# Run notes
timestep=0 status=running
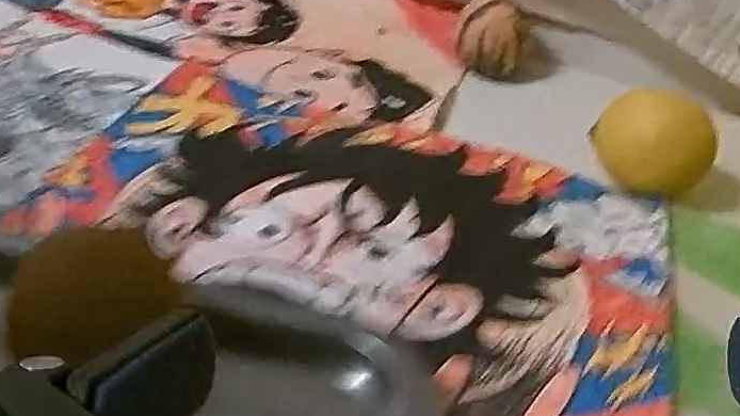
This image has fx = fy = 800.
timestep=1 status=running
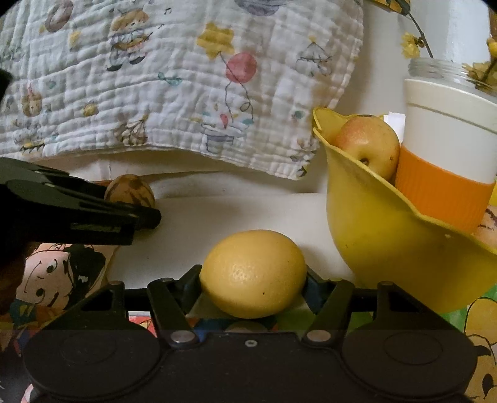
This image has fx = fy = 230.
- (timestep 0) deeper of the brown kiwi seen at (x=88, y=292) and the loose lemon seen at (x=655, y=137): the loose lemon
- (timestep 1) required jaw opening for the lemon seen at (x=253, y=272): 5.8 centimeters
